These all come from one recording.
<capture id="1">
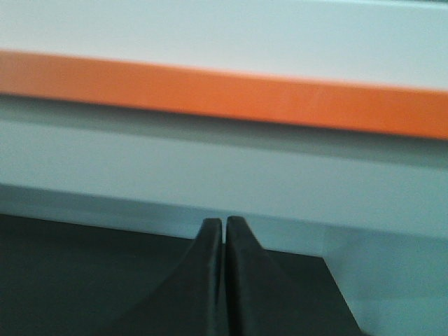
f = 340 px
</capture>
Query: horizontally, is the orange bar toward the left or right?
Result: Right
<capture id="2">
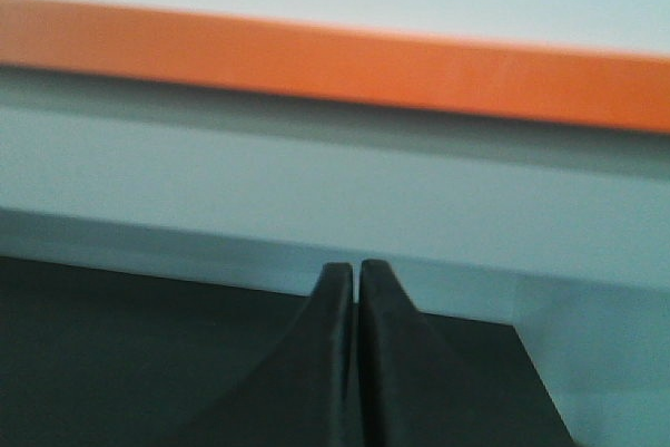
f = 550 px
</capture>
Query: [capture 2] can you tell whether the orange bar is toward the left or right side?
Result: Right
